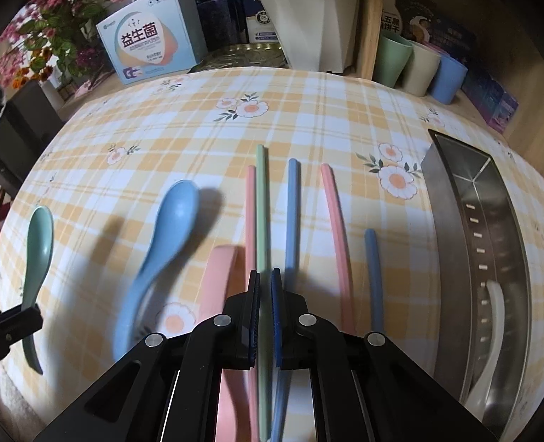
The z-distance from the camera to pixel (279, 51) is 408 mm.
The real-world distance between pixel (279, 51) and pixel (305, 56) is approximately 176 mm.
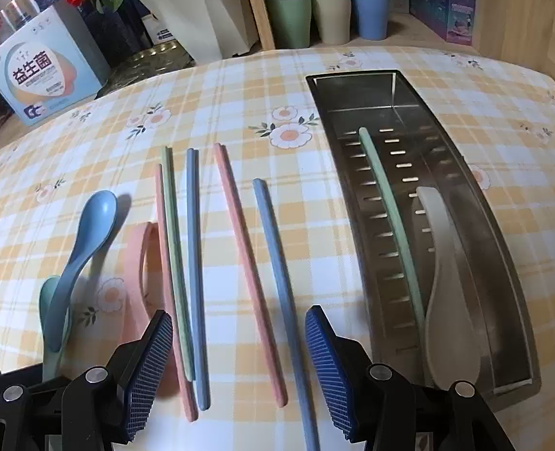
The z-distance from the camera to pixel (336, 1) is 369 mm.
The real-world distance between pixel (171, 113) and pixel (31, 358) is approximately 313 mm.
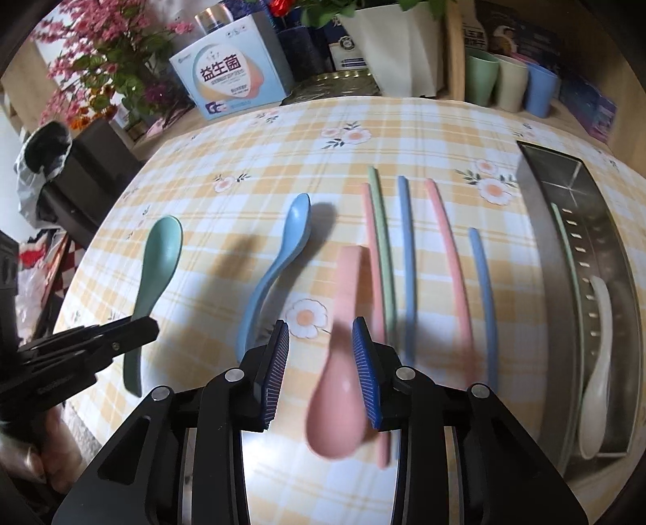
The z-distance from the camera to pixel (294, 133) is 316 mm.
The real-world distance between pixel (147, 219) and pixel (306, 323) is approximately 320 mm.
